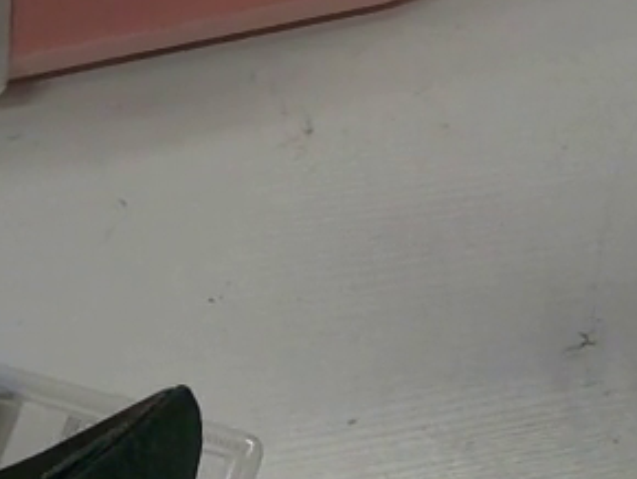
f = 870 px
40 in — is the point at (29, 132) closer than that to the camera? Yes
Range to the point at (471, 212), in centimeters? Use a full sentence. From the viewpoint of this photo, the point at (471, 212) is 39.8 cm away.
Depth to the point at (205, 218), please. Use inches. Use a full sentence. In camera coordinates, the point at (205, 218) has a depth of 16.8 in.
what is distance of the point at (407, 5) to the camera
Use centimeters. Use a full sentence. From the viewpoint of this photo, the point at (407, 5) is 44.6 cm away.
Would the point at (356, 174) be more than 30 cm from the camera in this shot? Yes
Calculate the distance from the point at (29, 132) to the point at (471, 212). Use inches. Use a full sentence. The point at (471, 212) lies at a distance from the point at (29, 132) of about 9.0 in.
